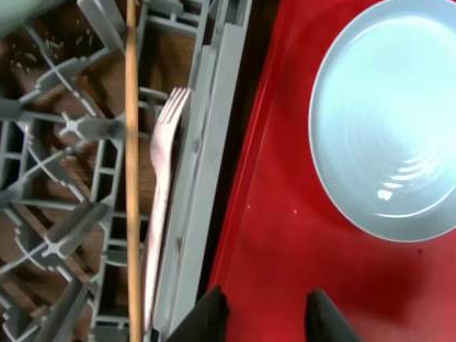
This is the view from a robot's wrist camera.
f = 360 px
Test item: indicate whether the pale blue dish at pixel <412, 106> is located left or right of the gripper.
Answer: right
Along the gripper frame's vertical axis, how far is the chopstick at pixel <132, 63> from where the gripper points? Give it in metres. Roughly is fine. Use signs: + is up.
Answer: 0.04
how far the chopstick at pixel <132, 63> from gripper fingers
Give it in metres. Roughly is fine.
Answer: 0.17
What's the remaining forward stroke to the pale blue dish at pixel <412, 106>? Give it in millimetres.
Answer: 212
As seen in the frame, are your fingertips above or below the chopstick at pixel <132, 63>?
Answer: below
